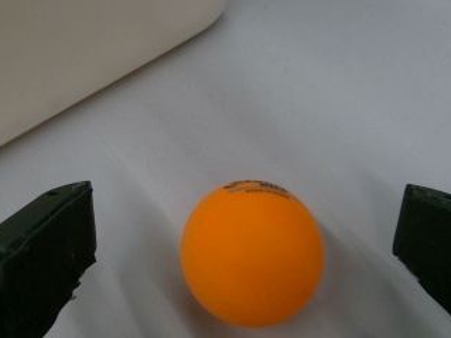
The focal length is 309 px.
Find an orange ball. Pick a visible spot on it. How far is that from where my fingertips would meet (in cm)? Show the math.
Where the fingertips would meet: at (237, 186), depth ≈ 11.2 cm
Orange ball: at (252, 255), depth ≈ 7.5 cm
Ahead = object depth − fingertip depth = 7.5 − 11.2 = -3.7 cm
Right of the fingertips ≈ 0.1 cm
Down from the fingertips ≈ 1.5 cm
Straight-line distance = √(ahead² + right² + down²) = √((-3.7)² + 0.1² + 1.5²) = 4.0 cm
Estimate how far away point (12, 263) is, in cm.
5.1
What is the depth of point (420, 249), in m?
0.08
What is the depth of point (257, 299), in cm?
7.6
